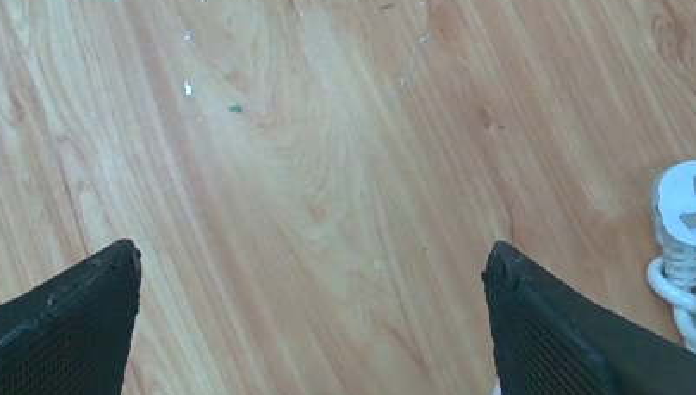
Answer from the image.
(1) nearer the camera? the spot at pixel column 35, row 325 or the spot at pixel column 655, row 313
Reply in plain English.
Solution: The nearer to the camera, of the spot at pixel column 35, row 325 and the spot at pixel column 655, row 313, is the spot at pixel column 35, row 325.
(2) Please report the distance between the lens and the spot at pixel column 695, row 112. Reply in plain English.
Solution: The z-distance from the camera to the spot at pixel column 695, row 112 is 0.348 m.
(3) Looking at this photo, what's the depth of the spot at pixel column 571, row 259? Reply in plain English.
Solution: The depth of the spot at pixel column 571, row 259 is 0.338 m.
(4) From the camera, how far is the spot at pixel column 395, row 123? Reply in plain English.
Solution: Along the camera's viewing axis, the spot at pixel column 395, row 123 is 0.348 m out.
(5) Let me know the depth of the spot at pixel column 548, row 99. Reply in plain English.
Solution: Measured from the camera, the spot at pixel column 548, row 99 is 0.350 m away.
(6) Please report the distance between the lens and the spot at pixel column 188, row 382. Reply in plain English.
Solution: Relative to the camera, the spot at pixel column 188, row 382 sits at a depth of 0.331 m.
